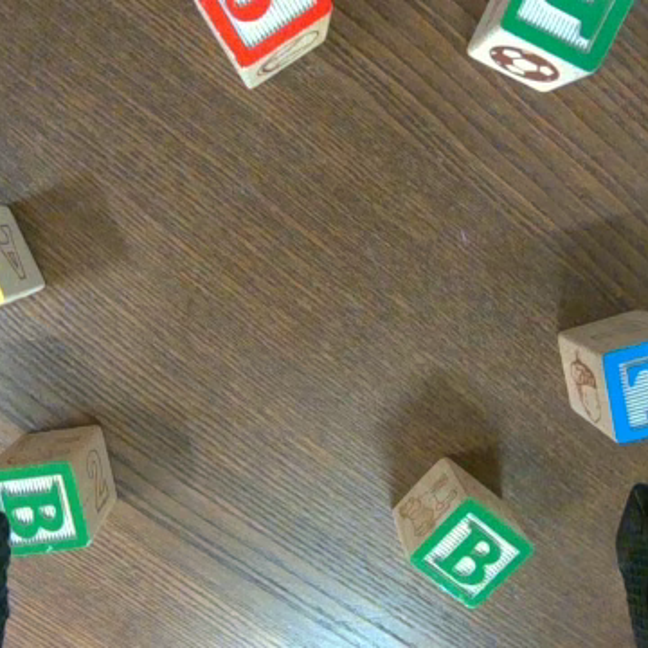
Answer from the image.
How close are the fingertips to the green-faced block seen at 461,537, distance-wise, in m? around 0.11 metres
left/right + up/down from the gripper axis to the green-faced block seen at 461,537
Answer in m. right by 0.05 metres, then down by 0.07 metres
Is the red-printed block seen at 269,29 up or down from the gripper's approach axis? up
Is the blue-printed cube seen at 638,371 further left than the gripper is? no
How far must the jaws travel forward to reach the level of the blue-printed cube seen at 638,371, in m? around 0.08 metres
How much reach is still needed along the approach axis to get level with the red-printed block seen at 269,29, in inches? around 4 inches
